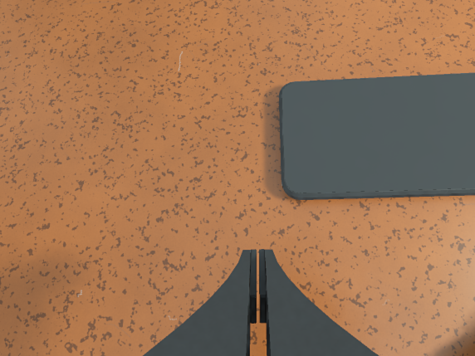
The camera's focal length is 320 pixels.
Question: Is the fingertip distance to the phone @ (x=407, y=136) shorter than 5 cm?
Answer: No

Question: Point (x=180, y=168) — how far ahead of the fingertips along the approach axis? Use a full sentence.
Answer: The forward offset of point (x=180, y=168) from the gripper's fingertips along the gripper's pointing direction is 0.09 m.

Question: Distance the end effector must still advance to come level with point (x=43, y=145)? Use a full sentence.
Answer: In the pointing direction, the distance still to close between the jaws and point (x=43, y=145) is 0.11 m.

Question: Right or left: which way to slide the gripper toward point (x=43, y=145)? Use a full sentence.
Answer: With the gripper as reference, point (x=43, y=145) sits to the left.

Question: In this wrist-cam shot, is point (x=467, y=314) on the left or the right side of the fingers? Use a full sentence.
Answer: Relative to my fingers, point (x=467, y=314) is on my right.

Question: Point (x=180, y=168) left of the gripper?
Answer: Yes

